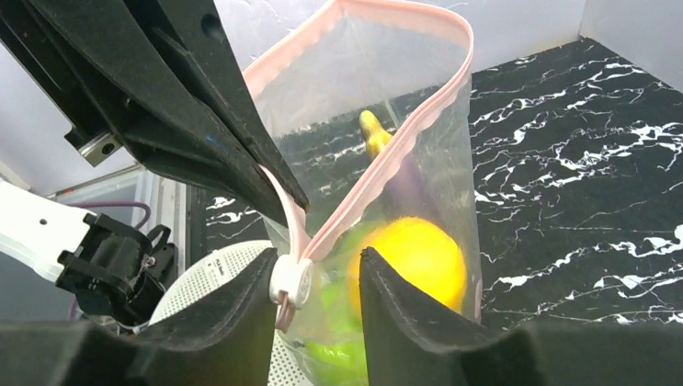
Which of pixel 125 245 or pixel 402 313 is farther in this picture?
pixel 125 245

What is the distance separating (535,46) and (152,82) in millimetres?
766

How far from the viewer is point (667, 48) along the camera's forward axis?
586 mm

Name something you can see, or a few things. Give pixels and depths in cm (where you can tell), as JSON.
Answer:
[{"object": "yellow pear", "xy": [415, 260]}, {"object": "white slider", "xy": [291, 281], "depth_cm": 12.3}, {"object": "zip-top bag", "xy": [365, 90]}, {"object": "pink zipper", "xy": [411, 12]}]

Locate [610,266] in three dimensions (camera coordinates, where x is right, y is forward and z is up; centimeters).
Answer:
(28.2, 42.5, -7.7)

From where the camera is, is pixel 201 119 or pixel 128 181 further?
pixel 128 181

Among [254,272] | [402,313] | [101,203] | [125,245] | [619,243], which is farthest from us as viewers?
[101,203]

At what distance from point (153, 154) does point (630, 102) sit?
65.3 centimetres

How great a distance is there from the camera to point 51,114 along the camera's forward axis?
60.5cm

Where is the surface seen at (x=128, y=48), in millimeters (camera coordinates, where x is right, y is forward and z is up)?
(-67, 123, 46)

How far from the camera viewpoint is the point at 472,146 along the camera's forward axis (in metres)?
0.582

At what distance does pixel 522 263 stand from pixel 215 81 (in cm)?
40.5

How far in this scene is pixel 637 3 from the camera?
614mm

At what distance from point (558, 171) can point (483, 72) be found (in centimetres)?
25.5

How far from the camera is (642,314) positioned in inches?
15.22

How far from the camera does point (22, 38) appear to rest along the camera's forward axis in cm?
11.9

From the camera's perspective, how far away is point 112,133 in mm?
172

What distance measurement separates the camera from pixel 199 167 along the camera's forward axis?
0.584ft
